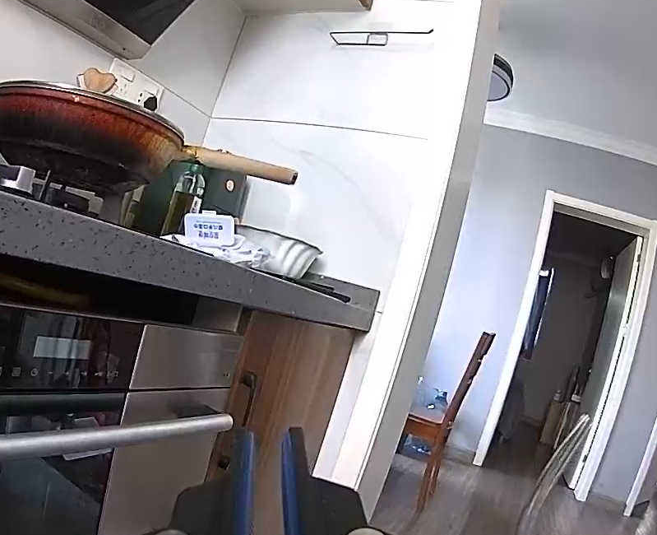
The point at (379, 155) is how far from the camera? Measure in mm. Approximately 1139 millimeters.
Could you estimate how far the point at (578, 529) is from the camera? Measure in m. 2.403 meters or so.
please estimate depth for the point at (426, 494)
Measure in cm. 222.2 centimeters, roughly.
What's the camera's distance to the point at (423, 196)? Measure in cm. I'd estimate 107.8 centimeters.
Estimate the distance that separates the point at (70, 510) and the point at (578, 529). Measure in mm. approx 2906 millimeters
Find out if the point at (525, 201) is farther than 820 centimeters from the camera No
